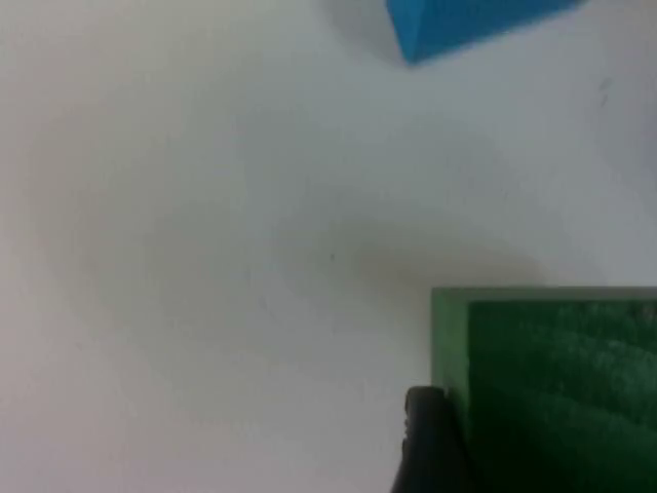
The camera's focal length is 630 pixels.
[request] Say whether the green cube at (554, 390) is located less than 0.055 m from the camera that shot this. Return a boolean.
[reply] False
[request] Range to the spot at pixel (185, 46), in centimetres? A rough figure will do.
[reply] 18 cm
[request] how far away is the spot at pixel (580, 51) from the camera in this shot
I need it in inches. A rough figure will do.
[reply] 7 in
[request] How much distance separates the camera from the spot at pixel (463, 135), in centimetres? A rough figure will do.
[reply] 18 cm
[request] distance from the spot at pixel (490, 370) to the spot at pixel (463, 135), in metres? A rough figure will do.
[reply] 0.10 m
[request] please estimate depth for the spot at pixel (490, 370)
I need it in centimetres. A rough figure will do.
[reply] 9 cm
